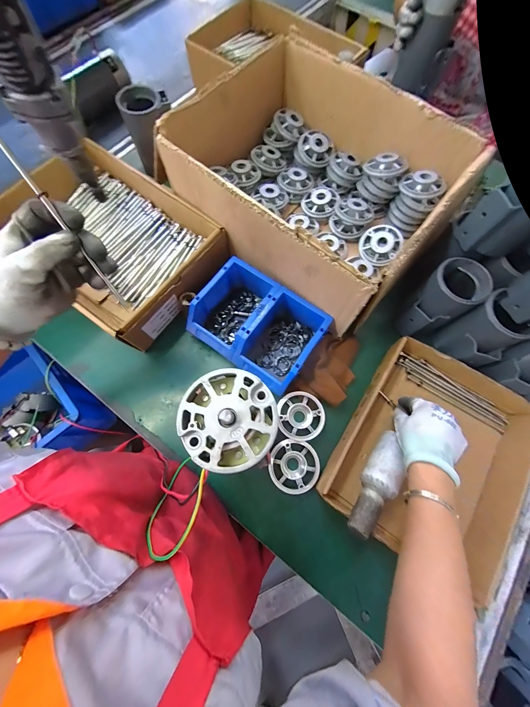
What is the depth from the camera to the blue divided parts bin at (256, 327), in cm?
46.2
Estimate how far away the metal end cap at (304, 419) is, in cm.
43.5
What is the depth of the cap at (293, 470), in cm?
41.7
